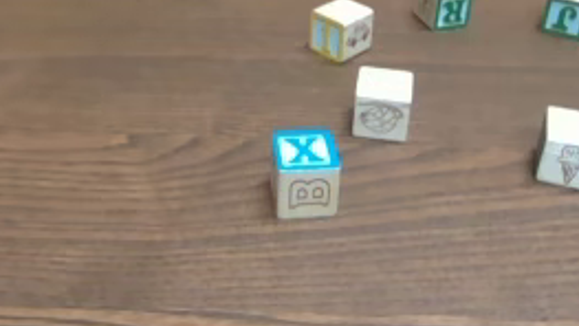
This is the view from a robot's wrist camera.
The breadth of the white block near (x=381, y=84) is about 0.030 m.
